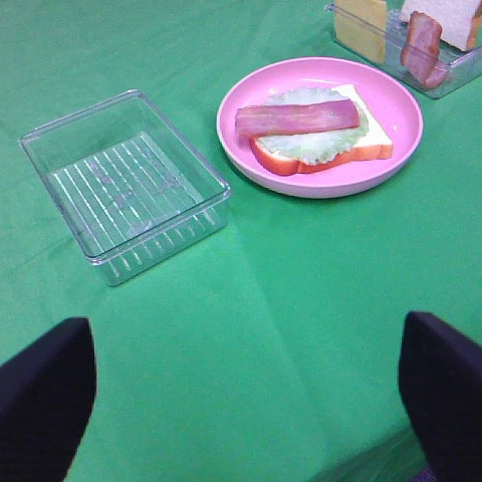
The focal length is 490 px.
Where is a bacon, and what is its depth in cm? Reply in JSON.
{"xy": [257, 121], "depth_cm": 50.6}
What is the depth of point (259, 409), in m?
0.35
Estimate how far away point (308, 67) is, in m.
0.58
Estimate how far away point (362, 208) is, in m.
0.47
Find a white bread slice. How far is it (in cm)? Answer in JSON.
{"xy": [458, 17], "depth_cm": 61.0}
